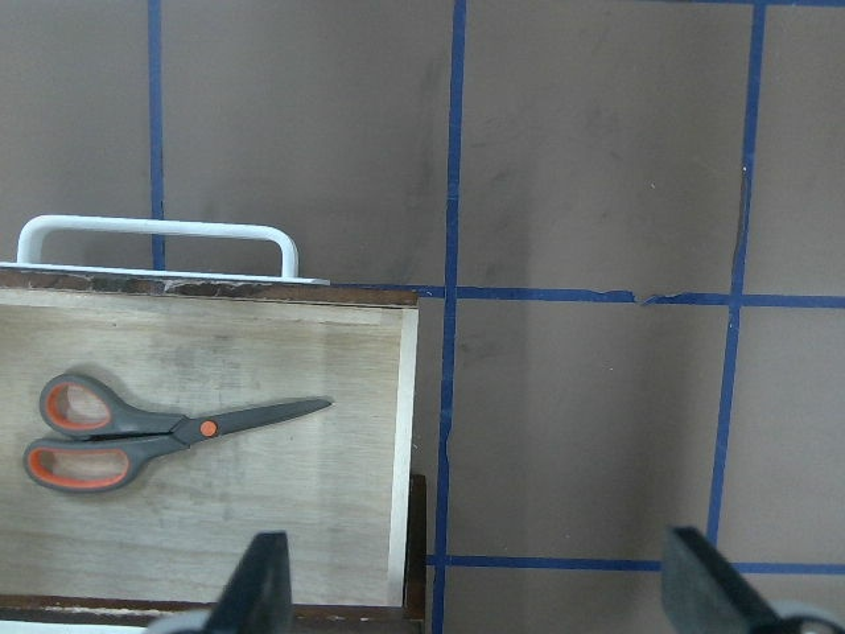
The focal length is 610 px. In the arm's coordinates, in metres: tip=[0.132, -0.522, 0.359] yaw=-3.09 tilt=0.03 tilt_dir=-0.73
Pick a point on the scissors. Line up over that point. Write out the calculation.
Scissors: at (119, 436)
Spot straight below the gripper: (448, 353)
Error right in the image ≈ -0.214 m
Error up in the image ≈ -0.031 m
Image right, in the arm's axes = (cos(yaw), sin(yaw)) = (cos(-3.09), sin(-3.09)) = (-0.999, -0.052)
Image up, in the arm's axes = (-sin(yaw), cos(yaw)) = (0.052, -0.999)
Move = error right × image right + error up × image up = -0.214 × (-0.999, -0.052) + (-0.031) × (0.052, -0.999) = (0.212, 0.042) m
Target = tip + move = (0.132, -0.522) + (0.212, 0.042) = (0.344, -0.480) m
Length of the move = √(0.212² + 0.042²) = 0.216 m
Lined up before moving (within 0.02 m)? 0.216 ≥ 0.02, so no
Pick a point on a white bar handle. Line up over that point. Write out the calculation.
White bar handle: at (40, 227)
Spot straight below the gripper: (448, 353)
Error right in the image ≈ -0.246 m
Error up in the image ≈ 0.102 m
Image right, in the arm's axes = (cos(yaw), sin(yaw)) = (cos(-3.09), sin(-3.09)) = (-0.999, -0.052)
Image up, in the arm's axes = (-sin(yaw), cos(yaw)) = (0.052, -0.999)
Move = error right × image right + error up × image up = -0.246 × (-0.999, -0.052) + 0.102 × (0.052, -0.999) = (0.251, -0.089) m
Target = tip + move = (0.132, -0.522) + (0.251, -0.089) = (0.383, -0.611) m
Length of the move = √(0.251² + (-0.089)²) = 0.266 m
Lined up before moving (within 0.02 m)? 0.266 ≥ 0.02, so no
